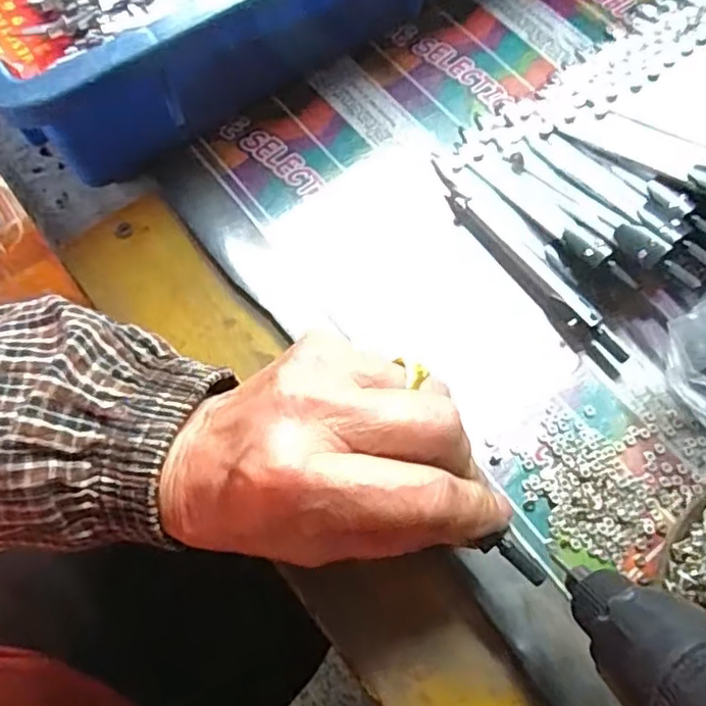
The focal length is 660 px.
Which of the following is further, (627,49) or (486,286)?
(627,49)

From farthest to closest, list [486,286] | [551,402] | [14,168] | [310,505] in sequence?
[14,168], [486,286], [551,402], [310,505]

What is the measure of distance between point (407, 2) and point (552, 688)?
1.082 ft

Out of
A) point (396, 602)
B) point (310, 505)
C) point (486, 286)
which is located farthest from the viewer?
point (486, 286)

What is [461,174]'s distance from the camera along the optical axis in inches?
12.77

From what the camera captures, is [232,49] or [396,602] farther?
[232,49]

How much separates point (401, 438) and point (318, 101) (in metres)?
0.229

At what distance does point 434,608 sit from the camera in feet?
0.797

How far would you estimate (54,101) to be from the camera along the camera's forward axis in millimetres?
256

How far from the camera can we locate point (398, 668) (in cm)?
23.5

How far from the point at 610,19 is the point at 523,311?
19.9cm

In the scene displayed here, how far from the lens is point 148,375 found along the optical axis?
244mm

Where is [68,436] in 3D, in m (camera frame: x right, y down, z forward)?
(-0.096, 0.028, 0.222)

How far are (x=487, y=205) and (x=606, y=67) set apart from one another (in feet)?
0.335

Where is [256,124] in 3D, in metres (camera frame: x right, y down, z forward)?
(-0.051, -0.120, 0.345)

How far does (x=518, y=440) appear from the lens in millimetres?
270

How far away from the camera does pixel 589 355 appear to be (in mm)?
288

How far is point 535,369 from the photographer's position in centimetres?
28.6

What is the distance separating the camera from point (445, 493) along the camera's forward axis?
7.31 inches

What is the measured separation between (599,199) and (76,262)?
24.4 cm

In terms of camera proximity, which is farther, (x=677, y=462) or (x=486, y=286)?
(x=486, y=286)

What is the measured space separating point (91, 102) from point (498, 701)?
27.9 cm

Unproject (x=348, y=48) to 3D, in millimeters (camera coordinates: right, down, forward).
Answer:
(-3, -167, 360)
